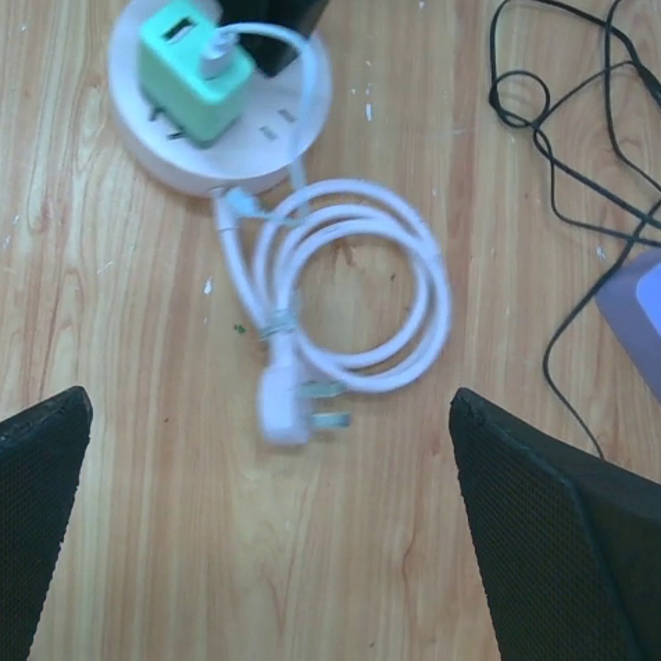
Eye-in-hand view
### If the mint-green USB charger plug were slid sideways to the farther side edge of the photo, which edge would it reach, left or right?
Right.

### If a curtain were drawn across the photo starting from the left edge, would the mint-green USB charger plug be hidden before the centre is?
Yes.

